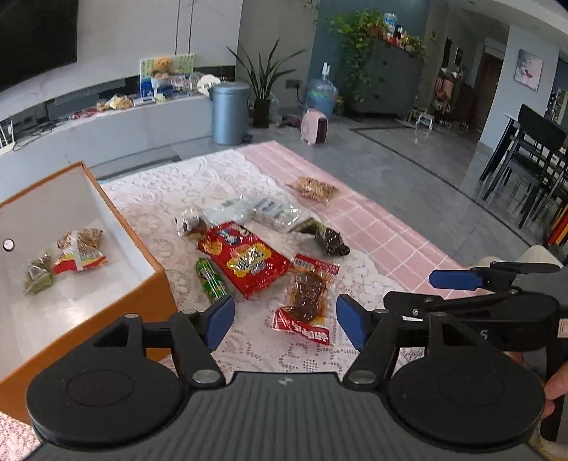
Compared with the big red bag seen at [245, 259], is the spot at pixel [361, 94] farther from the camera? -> yes
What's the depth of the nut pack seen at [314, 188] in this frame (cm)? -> 50.3
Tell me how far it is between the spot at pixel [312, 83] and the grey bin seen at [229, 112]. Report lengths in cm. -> 113.9
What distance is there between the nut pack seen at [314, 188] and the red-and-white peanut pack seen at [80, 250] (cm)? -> 41.6
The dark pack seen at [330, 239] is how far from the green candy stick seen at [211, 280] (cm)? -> 17.8
